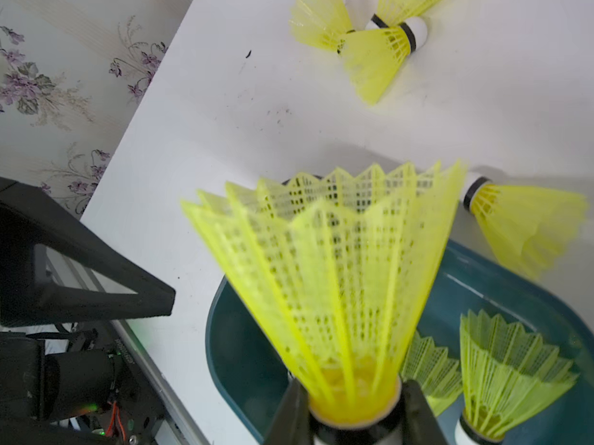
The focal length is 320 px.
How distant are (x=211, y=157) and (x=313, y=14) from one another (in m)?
0.196

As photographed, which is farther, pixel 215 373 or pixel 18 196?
pixel 215 373

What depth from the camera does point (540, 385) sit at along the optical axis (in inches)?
5.91

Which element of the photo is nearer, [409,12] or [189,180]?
[409,12]

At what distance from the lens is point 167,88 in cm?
50.8

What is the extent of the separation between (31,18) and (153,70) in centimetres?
15.3

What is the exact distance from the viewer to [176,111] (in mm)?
482

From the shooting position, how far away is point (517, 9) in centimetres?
23.4

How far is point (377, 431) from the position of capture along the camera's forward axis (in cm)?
7.3

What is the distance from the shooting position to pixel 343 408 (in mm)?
75

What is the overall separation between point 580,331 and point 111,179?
581 mm

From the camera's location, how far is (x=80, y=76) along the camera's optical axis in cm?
55.0

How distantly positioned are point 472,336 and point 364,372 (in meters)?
0.137

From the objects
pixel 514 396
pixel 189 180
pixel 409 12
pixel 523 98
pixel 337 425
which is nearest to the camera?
pixel 337 425

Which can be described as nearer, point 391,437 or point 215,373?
point 391,437

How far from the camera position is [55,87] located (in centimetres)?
53.9

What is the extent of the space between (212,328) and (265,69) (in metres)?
0.283

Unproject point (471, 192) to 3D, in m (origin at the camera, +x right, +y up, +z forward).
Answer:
(0.121, 0.020, 0.206)

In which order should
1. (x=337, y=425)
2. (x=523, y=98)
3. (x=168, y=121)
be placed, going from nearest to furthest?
(x=337, y=425) < (x=523, y=98) < (x=168, y=121)

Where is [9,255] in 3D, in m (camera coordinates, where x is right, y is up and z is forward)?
(-0.132, -0.014, 0.177)

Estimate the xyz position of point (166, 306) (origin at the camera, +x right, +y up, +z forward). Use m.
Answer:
(-0.068, -0.042, 0.189)

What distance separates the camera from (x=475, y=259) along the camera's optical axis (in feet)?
0.536
